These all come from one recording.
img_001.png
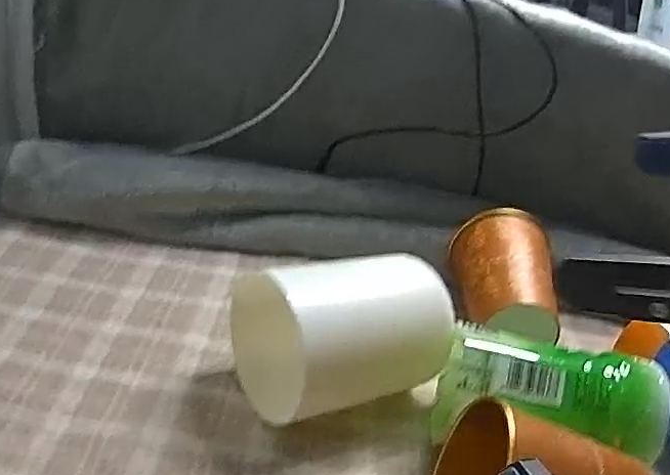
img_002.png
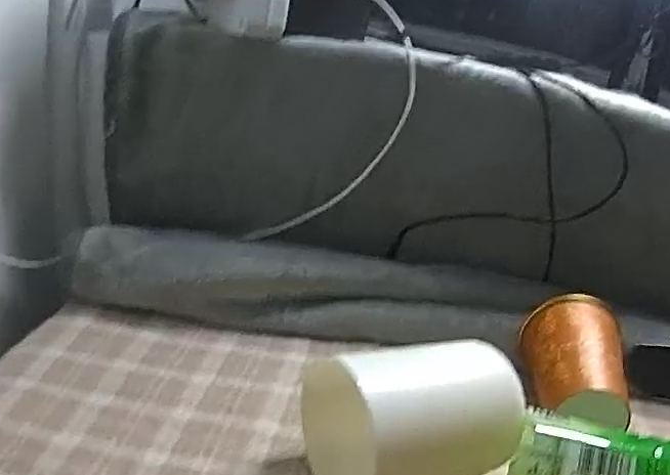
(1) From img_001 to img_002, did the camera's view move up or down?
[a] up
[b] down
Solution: a
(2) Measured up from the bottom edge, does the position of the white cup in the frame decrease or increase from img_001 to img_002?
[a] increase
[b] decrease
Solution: b
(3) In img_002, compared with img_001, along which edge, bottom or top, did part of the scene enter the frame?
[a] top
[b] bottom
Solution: a
